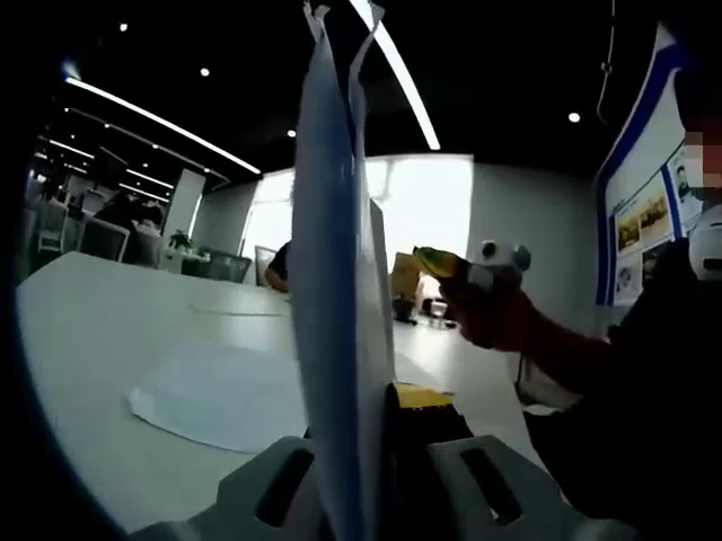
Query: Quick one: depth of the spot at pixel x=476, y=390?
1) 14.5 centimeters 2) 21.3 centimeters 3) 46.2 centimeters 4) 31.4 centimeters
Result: 4
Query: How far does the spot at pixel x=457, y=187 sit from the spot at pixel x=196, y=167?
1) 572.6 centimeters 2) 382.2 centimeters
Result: 1
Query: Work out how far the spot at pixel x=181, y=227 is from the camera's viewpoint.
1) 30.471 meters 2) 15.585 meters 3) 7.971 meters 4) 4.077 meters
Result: 4
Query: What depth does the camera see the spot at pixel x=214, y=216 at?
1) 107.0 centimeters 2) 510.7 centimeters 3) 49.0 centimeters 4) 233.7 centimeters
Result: 2
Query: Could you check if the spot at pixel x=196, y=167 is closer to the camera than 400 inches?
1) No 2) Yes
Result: 2
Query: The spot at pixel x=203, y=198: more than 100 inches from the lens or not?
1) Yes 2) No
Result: 1
